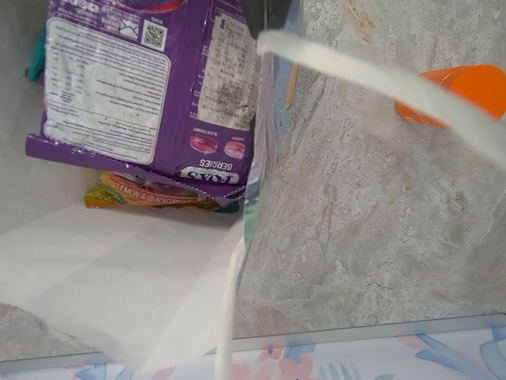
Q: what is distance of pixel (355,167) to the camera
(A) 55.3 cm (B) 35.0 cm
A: (B) 35.0 cm
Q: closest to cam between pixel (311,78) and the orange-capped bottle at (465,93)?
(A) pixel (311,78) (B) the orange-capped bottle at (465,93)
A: (B) the orange-capped bottle at (465,93)
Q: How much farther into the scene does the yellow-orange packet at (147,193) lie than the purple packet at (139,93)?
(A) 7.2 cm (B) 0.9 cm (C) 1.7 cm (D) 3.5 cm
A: (A) 7.2 cm
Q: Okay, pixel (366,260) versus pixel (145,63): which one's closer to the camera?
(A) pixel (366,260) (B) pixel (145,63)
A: (B) pixel (145,63)
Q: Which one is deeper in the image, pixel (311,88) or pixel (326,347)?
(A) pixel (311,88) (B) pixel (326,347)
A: (B) pixel (326,347)
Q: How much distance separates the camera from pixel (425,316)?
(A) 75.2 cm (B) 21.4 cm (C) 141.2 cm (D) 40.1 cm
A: (D) 40.1 cm
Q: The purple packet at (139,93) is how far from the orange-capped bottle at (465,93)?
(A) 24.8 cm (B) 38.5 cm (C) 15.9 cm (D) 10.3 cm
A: (A) 24.8 cm
